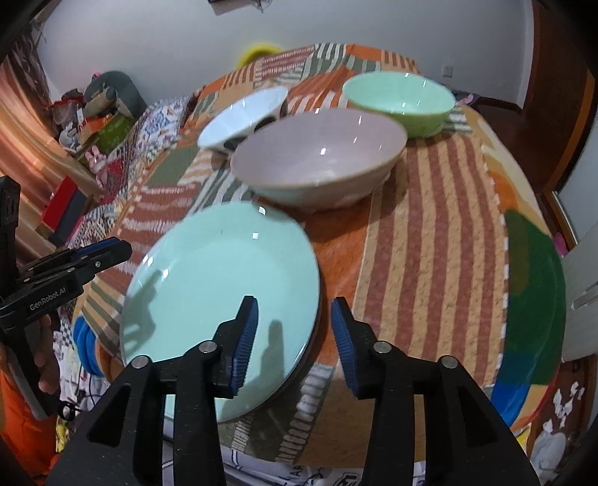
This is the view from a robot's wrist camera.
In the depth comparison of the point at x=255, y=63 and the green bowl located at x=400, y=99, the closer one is the green bowl located at x=400, y=99.
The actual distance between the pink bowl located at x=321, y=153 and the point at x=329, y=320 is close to 171 millimetres.
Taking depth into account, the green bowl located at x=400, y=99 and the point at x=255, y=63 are 594 millimetres apart.
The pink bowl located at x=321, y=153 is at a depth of 232 millimetres.
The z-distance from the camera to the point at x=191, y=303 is 184 millimetres.
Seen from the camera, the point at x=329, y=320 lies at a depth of 149 millimetres.
